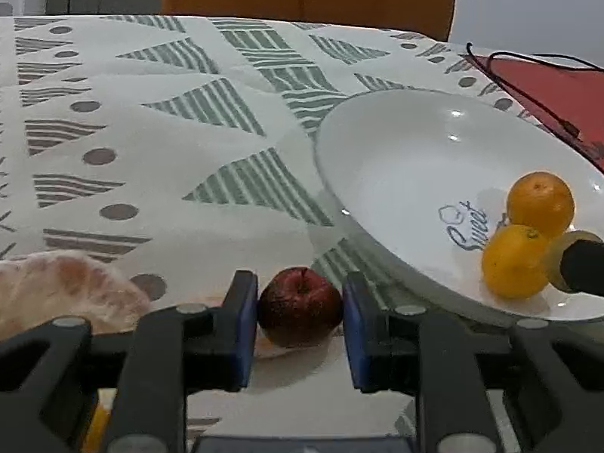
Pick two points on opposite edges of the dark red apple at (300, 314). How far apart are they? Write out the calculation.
Physical span ≈ 2.1 cm
Opposite edges: (300, 266), (300, 347)
Span in pixels = 347 − 266 = 81 px
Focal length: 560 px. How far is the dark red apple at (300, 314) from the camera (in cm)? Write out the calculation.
Distance = focal length × physical span / span in pixels = 560 × 2.1 / 81 = 14.5 cm
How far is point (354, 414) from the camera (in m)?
0.199
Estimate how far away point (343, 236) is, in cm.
28.6
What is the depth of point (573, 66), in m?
0.703
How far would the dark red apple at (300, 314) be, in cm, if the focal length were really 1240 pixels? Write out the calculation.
Distance = focal length × physical span / span in pixels = 1240 × 2.1 / 81 = 32.1 cm
